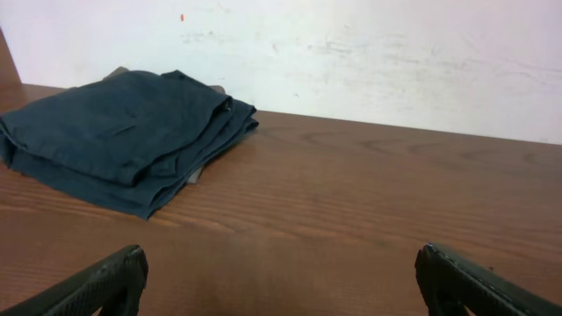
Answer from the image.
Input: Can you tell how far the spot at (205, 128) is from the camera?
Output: I'd estimate 16.7 in.
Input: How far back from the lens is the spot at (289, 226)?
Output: Maybe 13.3 in.
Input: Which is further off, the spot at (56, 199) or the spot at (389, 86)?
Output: The spot at (389, 86) is the farther one.
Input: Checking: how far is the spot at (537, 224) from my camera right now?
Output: About 15.5 in from the camera.
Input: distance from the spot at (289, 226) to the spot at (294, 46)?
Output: Just about 14.2 in.
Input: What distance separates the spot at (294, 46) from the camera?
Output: 21.3 in, roughly.
